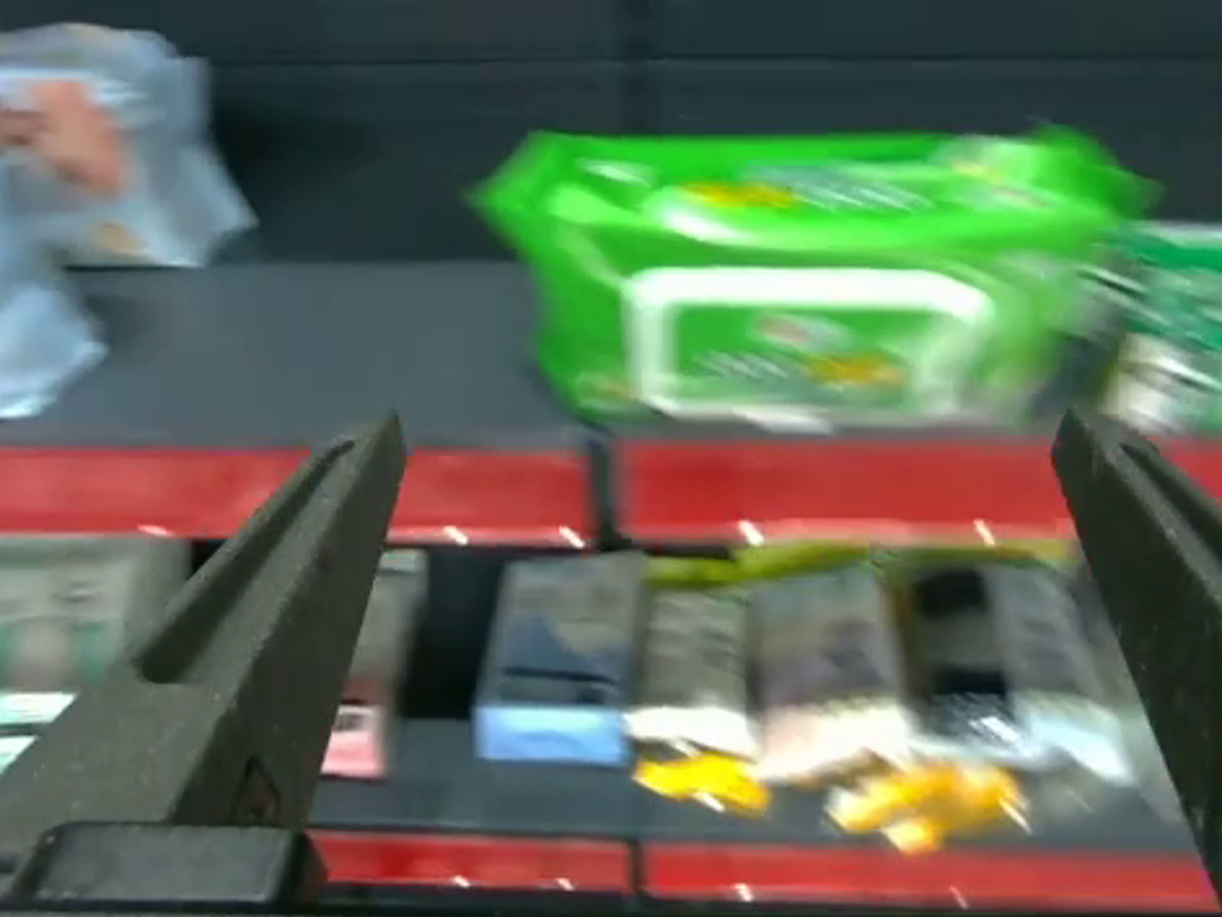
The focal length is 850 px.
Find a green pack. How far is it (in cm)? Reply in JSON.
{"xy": [822, 281], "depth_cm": 28.1}
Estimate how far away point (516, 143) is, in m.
0.575
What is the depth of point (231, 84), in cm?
55.5
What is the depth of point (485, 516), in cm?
36.9
